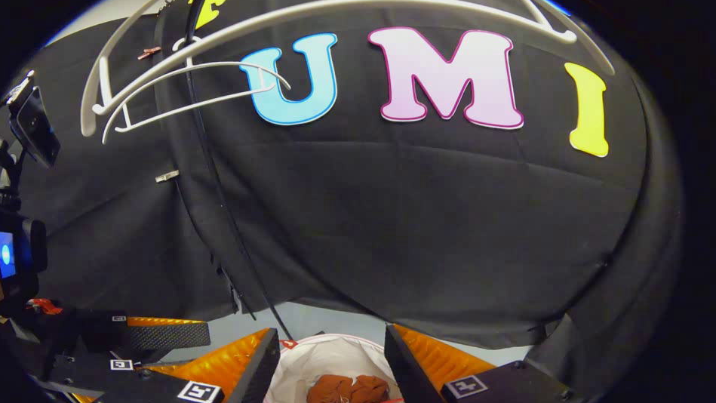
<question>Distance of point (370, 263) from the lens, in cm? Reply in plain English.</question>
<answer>The z-distance from the camera to point (370, 263) is 78.2 centimeters.</answer>
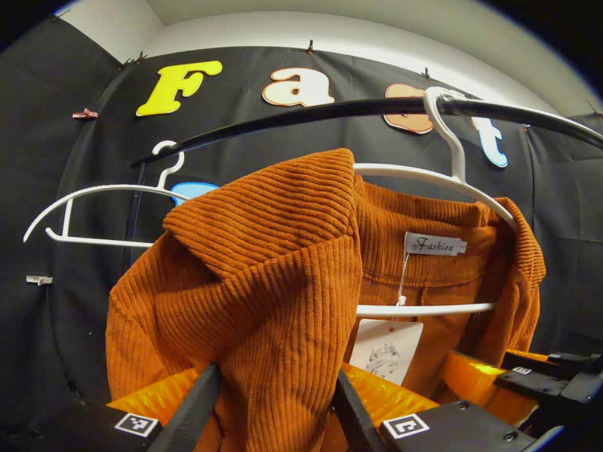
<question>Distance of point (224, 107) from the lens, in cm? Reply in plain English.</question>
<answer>The z-distance from the camera to point (224, 107) is 70.7 centimeters.</answer>
